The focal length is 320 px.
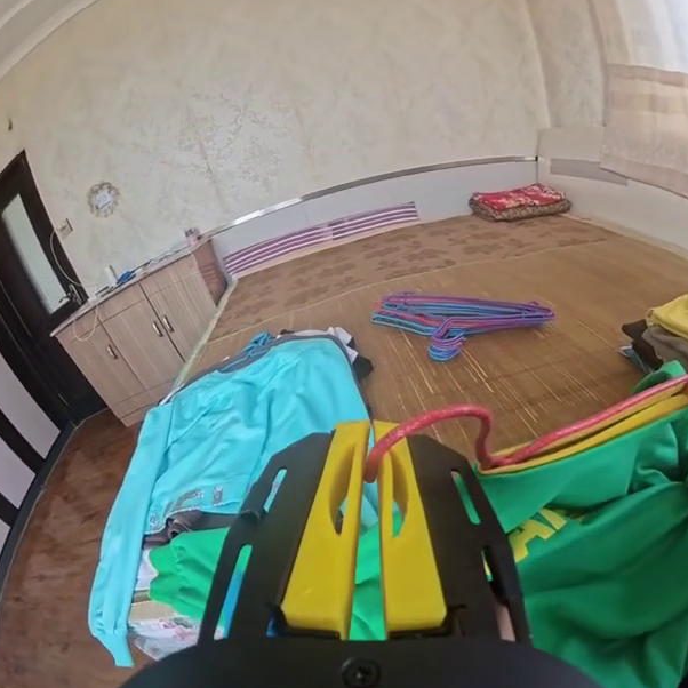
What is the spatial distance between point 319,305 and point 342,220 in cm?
118.9

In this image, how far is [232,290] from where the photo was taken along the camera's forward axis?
2.138m

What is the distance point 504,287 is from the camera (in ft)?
3.587

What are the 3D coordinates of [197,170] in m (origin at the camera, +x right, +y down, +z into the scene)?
(-1.033, -1.261, 2.051)

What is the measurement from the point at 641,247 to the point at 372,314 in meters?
1.481

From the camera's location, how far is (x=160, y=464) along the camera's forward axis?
670 millimetres

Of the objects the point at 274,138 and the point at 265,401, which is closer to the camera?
the point at 265,401

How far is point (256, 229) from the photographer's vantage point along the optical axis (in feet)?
7.518

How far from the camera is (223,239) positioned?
90.17 inches

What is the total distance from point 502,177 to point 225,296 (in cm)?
222.4

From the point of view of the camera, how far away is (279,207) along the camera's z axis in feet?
7.380

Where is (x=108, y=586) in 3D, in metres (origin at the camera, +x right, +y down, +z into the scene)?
(-0.508, 0.452, 0.431)

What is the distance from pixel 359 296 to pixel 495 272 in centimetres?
56.7

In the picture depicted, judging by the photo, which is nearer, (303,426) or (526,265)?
(303,426)

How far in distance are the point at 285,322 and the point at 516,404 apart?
0.970 meters

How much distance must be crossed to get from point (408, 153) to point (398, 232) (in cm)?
61.0

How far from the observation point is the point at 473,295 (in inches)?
42.83

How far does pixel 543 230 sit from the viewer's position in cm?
165.7

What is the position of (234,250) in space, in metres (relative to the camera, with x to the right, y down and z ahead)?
(-0.806, -0.712, 2.339)

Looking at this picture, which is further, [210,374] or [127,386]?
[127,386]

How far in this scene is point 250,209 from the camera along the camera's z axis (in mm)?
2230

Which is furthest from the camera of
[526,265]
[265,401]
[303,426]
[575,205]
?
[575,205]

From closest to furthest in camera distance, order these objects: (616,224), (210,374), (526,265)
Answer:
(210,374), (526,265), (616,224)
